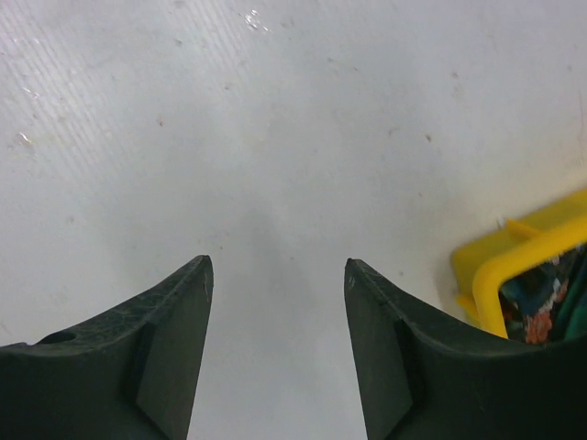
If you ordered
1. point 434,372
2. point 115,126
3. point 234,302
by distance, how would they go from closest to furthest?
point 434,372 < point 115,126 < point 234,302

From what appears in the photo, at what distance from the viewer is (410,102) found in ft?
0.91

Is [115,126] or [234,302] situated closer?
[115,126]

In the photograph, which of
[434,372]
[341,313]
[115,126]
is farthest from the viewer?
[341,313]

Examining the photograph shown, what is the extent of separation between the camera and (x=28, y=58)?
220 millimetres

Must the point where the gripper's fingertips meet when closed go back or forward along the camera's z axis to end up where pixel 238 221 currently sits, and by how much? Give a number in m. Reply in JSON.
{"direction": "forward", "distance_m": 0.126}

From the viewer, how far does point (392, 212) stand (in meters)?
0.30

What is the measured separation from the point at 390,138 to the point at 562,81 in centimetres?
14.2

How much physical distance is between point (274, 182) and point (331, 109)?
0.06 meters

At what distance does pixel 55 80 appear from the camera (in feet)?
0.74

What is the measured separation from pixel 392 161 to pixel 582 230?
0.435ft

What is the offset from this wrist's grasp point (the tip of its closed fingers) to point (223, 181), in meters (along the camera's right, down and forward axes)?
(-0.041, -0.043, 0.116)

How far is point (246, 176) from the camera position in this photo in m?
0.27

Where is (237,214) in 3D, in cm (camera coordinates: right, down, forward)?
(-3.9, -0.4, 27.3)

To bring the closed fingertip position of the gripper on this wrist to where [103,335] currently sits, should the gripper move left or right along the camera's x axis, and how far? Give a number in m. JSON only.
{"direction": "left", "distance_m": 0.031}

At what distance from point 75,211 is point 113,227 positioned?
0.081 feet

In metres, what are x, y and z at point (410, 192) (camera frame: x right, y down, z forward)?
(0.087, -0.021, 0.298)

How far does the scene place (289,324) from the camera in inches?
12.10

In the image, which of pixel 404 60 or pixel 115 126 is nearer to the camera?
pixel 115 126

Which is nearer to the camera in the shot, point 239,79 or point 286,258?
point 239,79

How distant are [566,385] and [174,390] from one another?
0.09 meters

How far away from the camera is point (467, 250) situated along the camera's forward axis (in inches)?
12.36

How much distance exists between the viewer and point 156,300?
10.0 centimetres

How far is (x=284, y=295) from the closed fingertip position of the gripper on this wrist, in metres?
0.15

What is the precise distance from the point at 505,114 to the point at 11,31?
32.6cm

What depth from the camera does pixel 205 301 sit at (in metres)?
0.14

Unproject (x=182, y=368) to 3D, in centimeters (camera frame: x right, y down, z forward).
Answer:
(-3.0, 4.0, 10.8)
